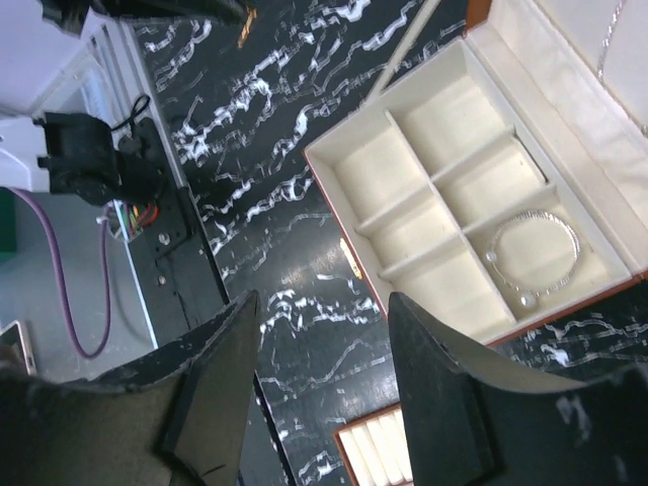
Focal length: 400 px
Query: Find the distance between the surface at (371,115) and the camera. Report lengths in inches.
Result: 14.5 inches
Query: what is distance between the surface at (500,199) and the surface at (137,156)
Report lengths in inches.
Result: 17.0 inches
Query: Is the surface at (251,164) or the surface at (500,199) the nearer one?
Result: the surface at (500,199)
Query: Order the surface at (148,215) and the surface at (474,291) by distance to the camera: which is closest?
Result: the surface at (474,291)
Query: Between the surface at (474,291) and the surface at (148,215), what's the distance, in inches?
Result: 16.5 inches
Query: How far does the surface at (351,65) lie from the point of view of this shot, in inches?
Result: 17.0 inches
